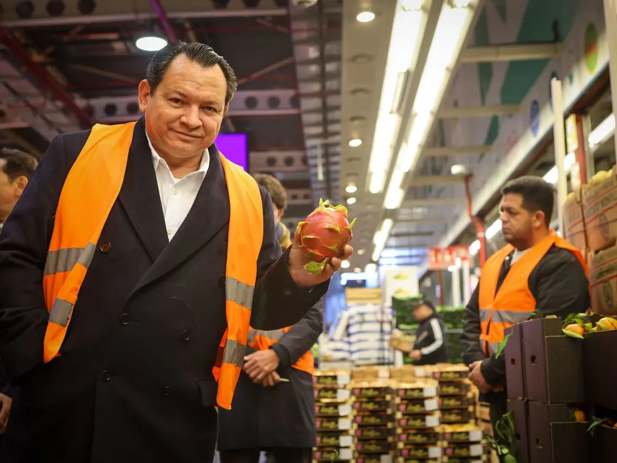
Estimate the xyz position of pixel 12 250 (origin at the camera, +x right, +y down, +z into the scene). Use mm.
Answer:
(-790, 50, 1859)

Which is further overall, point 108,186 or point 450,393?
point 450,393

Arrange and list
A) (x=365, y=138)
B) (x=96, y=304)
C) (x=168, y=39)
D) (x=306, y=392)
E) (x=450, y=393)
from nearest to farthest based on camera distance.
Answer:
(x=96, y=304)
(x=306, y=392)
(x=450, y=393)
(x=168, y=39)
(x=365, y=138)

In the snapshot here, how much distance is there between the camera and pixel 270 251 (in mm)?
2285

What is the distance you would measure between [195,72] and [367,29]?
5345mm

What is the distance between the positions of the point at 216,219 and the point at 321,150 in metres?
11.0

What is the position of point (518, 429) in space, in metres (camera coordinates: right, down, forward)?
(1.04, 0.98, 3.44)

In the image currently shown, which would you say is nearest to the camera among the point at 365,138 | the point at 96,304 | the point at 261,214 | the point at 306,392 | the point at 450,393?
the point at 96,304

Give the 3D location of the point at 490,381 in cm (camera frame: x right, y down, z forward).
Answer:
(106, 87, 402)

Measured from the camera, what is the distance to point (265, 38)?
411 inches

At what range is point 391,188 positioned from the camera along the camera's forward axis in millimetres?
13030

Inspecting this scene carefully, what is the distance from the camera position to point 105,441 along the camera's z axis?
1794 mm

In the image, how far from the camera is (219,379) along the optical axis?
1996 millimetres

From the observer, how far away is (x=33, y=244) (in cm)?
188

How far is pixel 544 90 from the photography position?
890cm

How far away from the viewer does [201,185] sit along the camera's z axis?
2107 mm

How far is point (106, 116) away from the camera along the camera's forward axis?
11.4 metres

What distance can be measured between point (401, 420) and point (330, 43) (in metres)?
4.81

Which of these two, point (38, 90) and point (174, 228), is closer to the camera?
point (174, 228)

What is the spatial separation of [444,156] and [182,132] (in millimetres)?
14300

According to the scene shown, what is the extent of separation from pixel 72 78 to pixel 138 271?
10189 millimetres

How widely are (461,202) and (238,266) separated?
14.5m

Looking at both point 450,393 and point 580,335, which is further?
point 450,393
